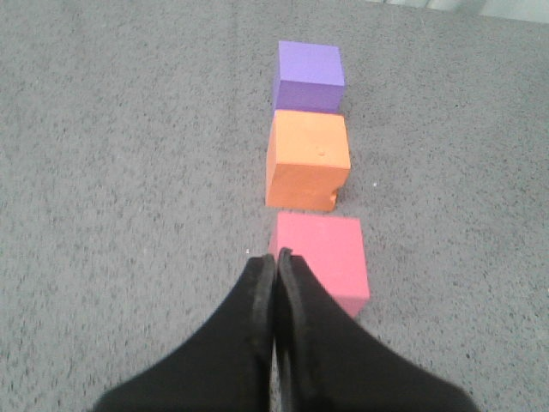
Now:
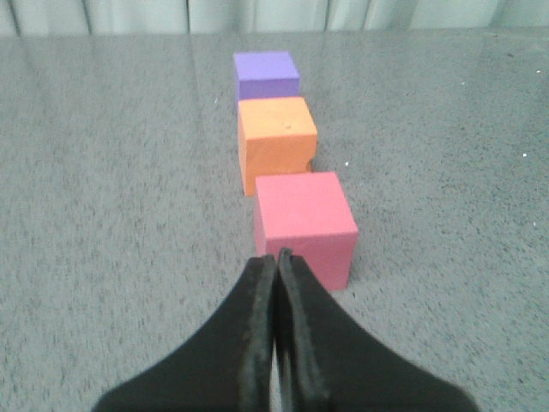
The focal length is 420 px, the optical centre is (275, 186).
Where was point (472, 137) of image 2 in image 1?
[511, 173]
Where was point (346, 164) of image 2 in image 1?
[375, 185]
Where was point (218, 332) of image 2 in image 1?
on the gripper
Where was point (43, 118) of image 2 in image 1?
[77, 74]
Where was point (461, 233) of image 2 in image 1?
[472, 288]
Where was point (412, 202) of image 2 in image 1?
[431, 243]
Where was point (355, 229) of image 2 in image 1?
[366, 291]
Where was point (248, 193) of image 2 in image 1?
[268, 203]
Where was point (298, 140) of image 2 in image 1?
[329, 168]
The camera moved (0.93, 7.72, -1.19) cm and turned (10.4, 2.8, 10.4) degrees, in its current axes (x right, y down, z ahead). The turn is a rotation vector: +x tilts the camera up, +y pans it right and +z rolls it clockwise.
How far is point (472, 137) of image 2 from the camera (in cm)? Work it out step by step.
In image 1: (511, 173)
Lens distortion: small
With the camera's turn undone = (511, 173) rotated by (-10.4, -2.8, -10.4) degrees = (486, 209)
Parallax in y = 209 − 137 = 72 px
Pixels from centre = 209 − 186 = 23 px
Depth = (focal length × move down − pixels from centre × move ahead) ÷ parallax = (420 × 7.72 − 23 × (-1.19)) ÷ 72 = (3242.4 − (-27.37)) ÷ 72 = 3269.77 ÷ 72 = 45.4 cm
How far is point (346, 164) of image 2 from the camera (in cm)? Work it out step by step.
In image 1: (375, 185)
Lens distortion: small
With the camera's turn undone = (375, 185) rotated by (-10.4, -2.8, -10.4) degrees = (360, 245)
Parallax in y = 245 − 164 = 81 px
Pixels from centre = 245 − 186 = 59 px
Depth = (focal length × move down − pixels from centre × move ahead) ÷ parallax = (420 × 7.72 − 59 × (-1.19)) ÷ 81 = (3242.4 − (-70.21)) ÷ 81 = 3312.61 ÷ 81 = 40.9 cm
